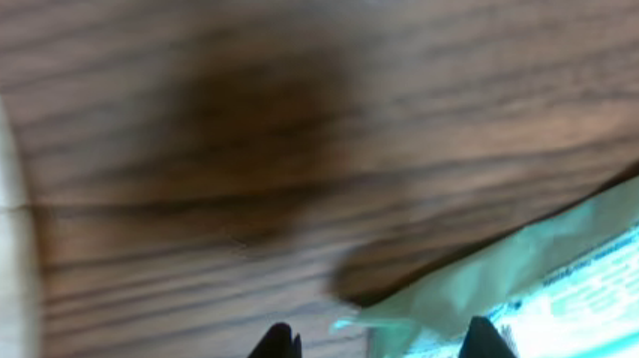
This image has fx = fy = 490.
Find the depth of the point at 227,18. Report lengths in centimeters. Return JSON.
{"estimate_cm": 10.1}
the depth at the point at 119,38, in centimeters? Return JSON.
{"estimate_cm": 10.1}
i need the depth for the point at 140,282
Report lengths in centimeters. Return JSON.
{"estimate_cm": 11.4}
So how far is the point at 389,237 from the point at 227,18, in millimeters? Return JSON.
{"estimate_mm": 61}
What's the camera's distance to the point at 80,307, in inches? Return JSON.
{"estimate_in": 4.5}
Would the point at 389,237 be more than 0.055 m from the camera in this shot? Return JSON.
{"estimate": true}
